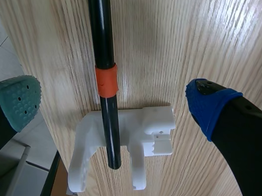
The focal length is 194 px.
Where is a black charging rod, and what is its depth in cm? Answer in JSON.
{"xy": [99, 35], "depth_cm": 10.1}
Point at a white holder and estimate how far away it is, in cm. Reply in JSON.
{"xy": [138, 163], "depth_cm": 13.9}
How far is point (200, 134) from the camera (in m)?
0.199
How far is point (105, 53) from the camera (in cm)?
10.7
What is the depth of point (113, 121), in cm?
13.6
